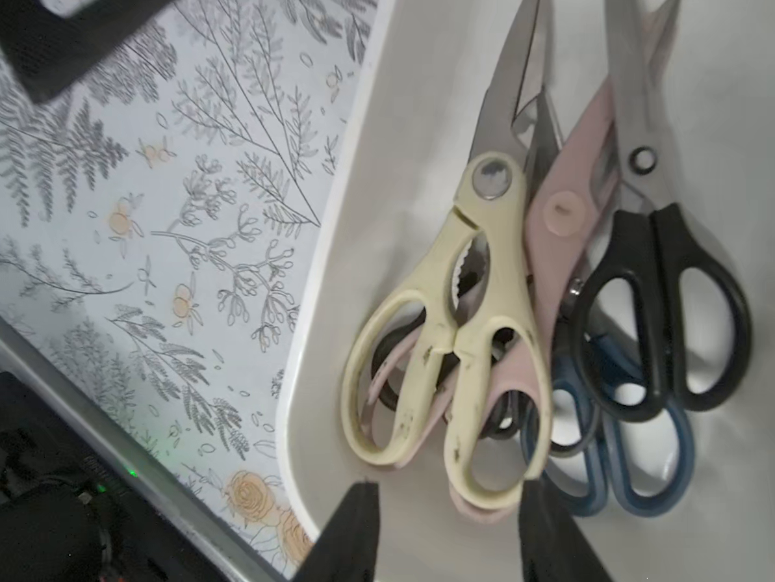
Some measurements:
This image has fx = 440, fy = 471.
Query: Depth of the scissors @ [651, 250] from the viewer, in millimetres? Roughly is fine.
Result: ~160 millimetres
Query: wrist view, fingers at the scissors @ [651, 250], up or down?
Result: up
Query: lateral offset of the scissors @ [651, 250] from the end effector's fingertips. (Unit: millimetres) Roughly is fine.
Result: 73 millimetres right
